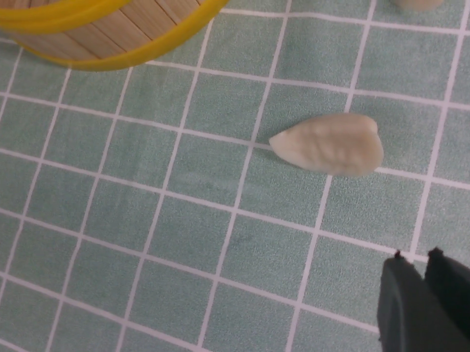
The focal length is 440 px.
| the off-white dumpling width across | 3.2 cm |
| the off-white dumpling depth (from camera) | 22.8 cm |
| the off-white dumpling size along longest axis | 5.9 cm |
